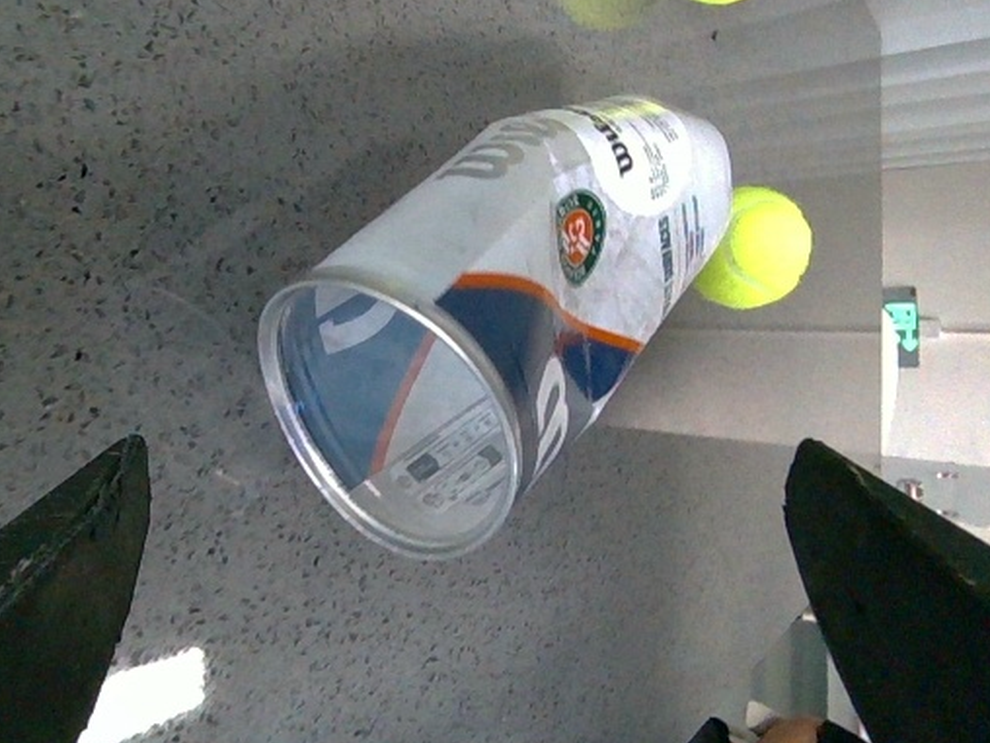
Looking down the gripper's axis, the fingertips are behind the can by 5.9 centimetres.
